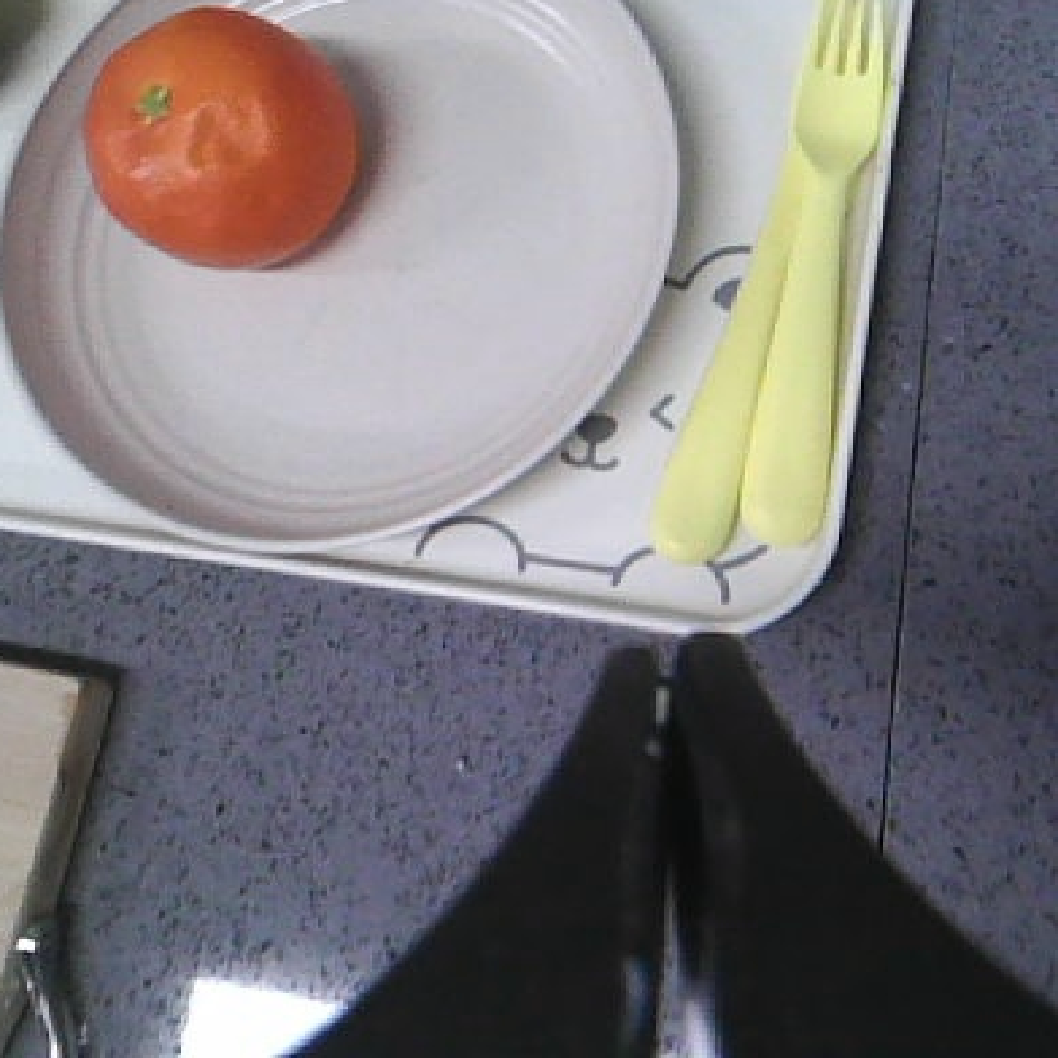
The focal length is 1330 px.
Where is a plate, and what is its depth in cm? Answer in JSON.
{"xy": [333, 398], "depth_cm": 38.2}
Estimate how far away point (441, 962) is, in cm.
6.9
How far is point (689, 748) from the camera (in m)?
0.09
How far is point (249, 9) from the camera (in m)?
0.42
